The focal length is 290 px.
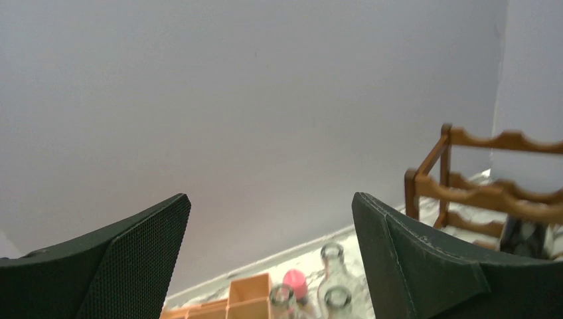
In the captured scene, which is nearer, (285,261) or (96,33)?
(96,33)

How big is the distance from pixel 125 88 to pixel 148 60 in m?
0.066

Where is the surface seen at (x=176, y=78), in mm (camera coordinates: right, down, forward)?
(-198, -156, 527)

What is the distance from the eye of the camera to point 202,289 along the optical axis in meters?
0.717

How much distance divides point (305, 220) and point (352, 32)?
452 mm

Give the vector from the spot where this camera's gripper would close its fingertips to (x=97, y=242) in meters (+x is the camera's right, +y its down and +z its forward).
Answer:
(-0.047, 0.004, -0.066)

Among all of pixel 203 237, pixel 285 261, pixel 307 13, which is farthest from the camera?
pixel 285 261

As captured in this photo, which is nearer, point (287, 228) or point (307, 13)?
point (307, 13)

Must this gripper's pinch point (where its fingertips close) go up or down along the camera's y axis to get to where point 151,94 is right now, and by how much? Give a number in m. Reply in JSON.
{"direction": "up", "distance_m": 0.144}

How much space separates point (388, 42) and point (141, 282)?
66.2 centimetres

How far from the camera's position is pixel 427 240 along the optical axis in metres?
0.084

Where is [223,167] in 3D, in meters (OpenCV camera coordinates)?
(-0.132, 0.011, 0.622)

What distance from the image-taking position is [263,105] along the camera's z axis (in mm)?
594

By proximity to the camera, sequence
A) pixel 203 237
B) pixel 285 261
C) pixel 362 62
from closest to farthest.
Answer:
pixel 362 62, pixel 203 237, pixel 285 261

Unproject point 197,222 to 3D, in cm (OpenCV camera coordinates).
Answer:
(-20.0, 13.8, 65.8)

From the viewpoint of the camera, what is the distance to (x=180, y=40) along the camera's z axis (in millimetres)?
504

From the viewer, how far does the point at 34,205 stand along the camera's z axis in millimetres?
545

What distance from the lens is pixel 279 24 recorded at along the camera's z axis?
541 mm

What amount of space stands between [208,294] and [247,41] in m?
0.581

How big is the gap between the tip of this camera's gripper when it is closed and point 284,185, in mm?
537

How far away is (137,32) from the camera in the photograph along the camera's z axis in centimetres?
48.2

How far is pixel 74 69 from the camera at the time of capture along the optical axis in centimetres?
47.8

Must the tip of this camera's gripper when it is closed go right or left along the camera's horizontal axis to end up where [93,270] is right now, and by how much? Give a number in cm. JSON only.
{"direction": "left", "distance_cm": 4.2}

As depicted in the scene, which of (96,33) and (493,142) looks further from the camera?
(493,142)

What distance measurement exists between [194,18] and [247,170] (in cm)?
31.3

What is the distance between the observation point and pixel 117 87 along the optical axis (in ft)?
1.659

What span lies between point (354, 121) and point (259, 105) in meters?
0.232
